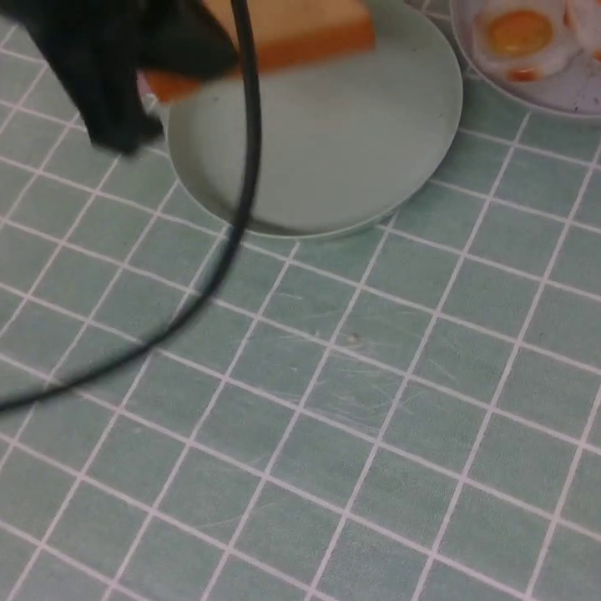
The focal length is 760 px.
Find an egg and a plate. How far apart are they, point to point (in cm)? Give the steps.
Egg: at (524, 38), depth: about 47.5 cm
Plate: at (361, 111), depth: about 48.5 cm
Difference across the image: about 11.1 cm
Depth difference = 48.5 - 47.5 = 1.0 cm
Distance = sqrt(difference across the image^2 + depth difference^2) = sqrt(11.1^2 + 1.0^2) = 11.1 cm
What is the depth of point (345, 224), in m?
0.450
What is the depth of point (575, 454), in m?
0.382
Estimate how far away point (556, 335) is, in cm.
40.8
